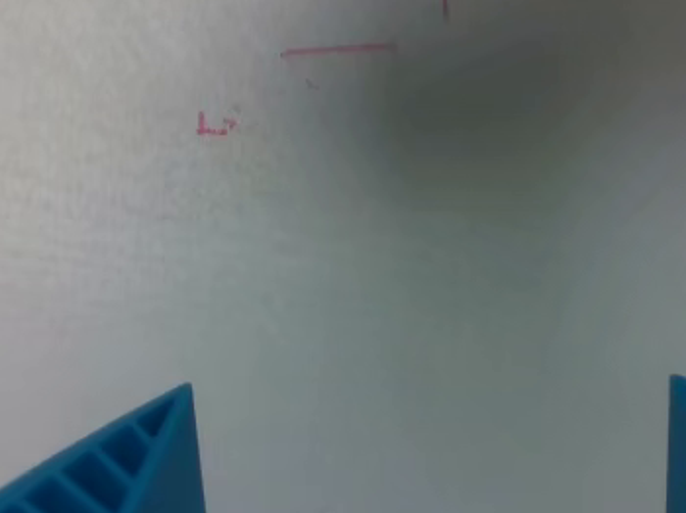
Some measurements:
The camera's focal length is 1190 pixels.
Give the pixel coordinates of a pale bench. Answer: <24, 235>
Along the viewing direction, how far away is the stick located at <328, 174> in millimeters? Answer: stick not found
